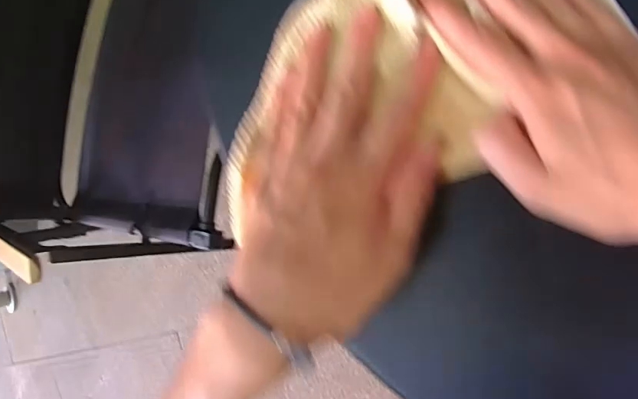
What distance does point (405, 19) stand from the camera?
9.21 inches

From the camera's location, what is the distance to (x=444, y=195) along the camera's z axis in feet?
0.776

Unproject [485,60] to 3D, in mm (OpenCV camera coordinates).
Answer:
(76, -69, 209)

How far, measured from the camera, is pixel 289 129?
253 mm

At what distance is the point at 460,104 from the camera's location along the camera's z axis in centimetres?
23.1

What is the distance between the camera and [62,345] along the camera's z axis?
3.636 feet

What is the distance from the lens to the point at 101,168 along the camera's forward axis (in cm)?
64.4

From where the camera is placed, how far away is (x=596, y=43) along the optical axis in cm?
18.1

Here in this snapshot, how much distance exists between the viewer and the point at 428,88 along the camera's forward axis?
0.236m

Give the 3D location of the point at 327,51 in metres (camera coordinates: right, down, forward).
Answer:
(0.002, -0.083, 0.258)

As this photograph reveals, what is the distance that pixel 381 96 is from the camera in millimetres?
239
